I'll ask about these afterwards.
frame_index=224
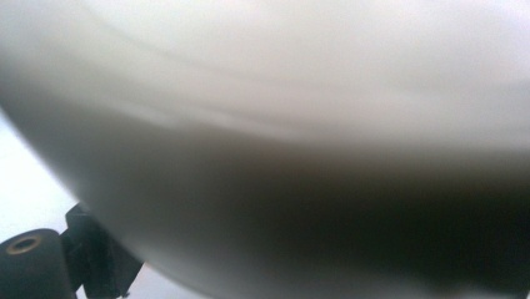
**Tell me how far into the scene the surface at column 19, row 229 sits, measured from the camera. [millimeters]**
175 millimeters

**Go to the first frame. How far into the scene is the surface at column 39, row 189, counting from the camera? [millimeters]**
195 millimeters

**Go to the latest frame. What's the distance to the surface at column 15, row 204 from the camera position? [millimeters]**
187 millimeters

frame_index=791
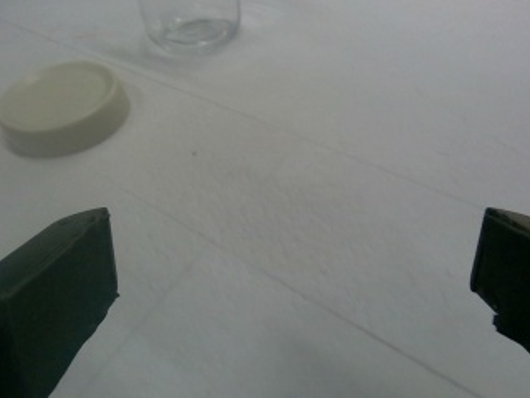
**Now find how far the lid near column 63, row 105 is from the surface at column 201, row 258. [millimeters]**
150 millimeters

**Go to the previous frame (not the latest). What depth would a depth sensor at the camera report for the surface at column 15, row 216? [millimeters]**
181 millimeters

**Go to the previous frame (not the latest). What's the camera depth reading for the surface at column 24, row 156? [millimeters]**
215 millimeters

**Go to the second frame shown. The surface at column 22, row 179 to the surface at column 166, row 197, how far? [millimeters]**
96 millimeters

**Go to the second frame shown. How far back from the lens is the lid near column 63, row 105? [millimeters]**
238 millimeters

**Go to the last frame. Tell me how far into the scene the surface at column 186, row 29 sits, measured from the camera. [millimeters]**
335 millimeters

